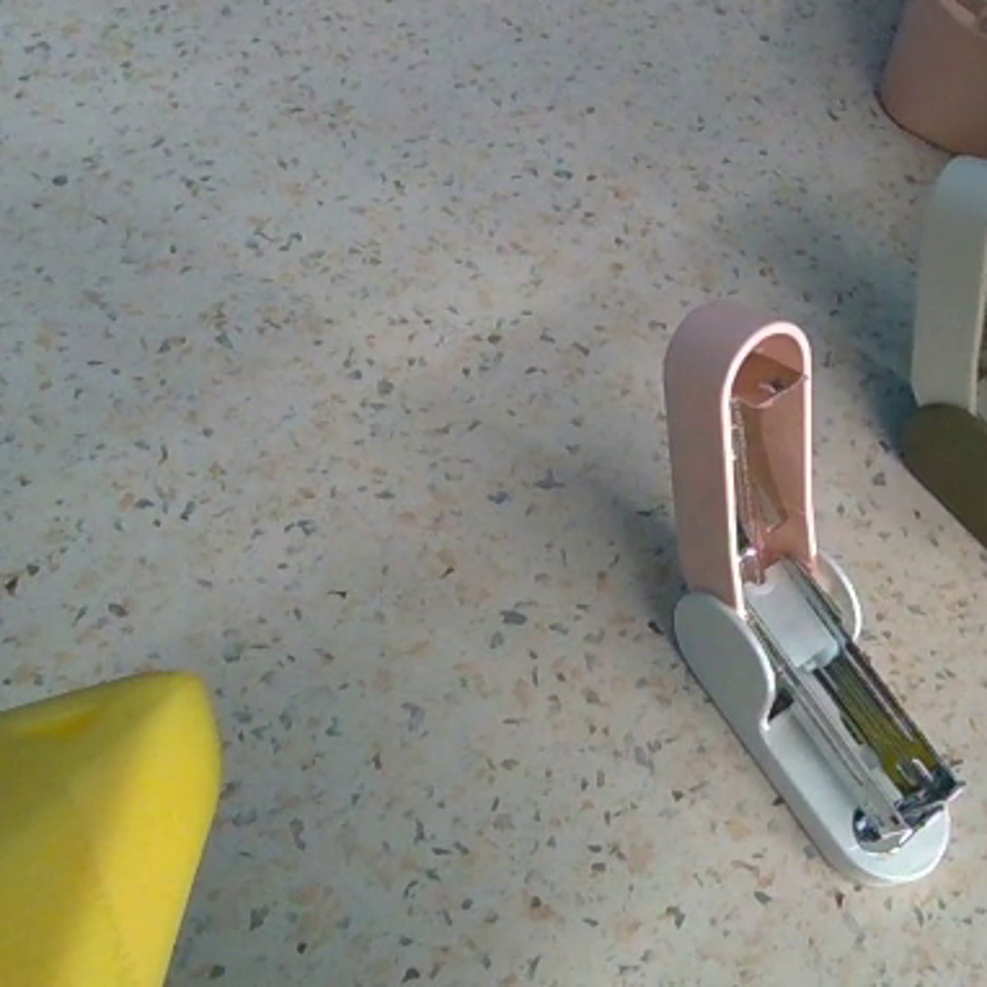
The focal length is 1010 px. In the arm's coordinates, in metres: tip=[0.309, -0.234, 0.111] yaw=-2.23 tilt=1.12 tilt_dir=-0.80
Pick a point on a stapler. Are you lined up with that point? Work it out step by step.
Stapler: pixel (768, 613)
Where the gripper would land if lowered vertically: (449, 895)
Error right in the image ≈ 0.054 m
Error up in the image ≈ 0.048 m
Image right, in the arm's axes = (cos(yaw), sin(yaw)) = (cos(-2.23), sin(-2.23)) = (-0.612, -0.790)
Image up, in the arm's axes = (-sin(yaw), cos(yaw)) = (0.790, -0.612)
Move = error right × image right + error up × image up = 0.054 × (-0.612, -0.790) + 0.048 × (0.790, -0.612) = (0.005, -0.072) m
Goal = tip + move = (0.309, -0.234) + (0.005, -0.072) = (0.314, -0.306) m
Length of the move = √(0.005² + (-0.072)²) = 0.072 m
Lined up (within 0.02 m)? 0.072 ≥ 0.02, so no
